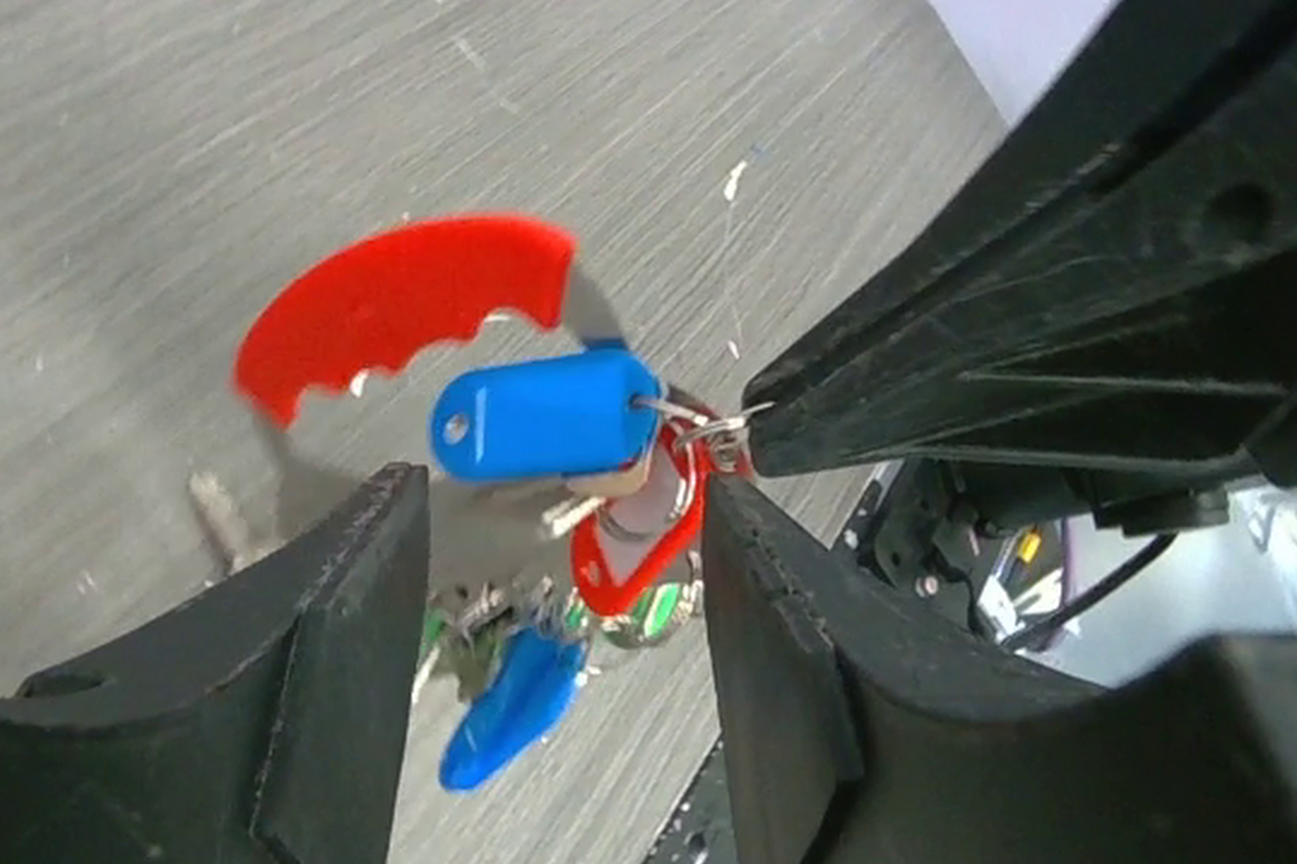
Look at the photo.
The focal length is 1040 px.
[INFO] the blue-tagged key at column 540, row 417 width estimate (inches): 0.8
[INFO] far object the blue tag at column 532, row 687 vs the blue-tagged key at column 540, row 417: blue tag
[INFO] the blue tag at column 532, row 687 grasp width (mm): 16
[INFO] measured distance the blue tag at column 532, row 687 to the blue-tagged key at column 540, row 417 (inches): 2.6
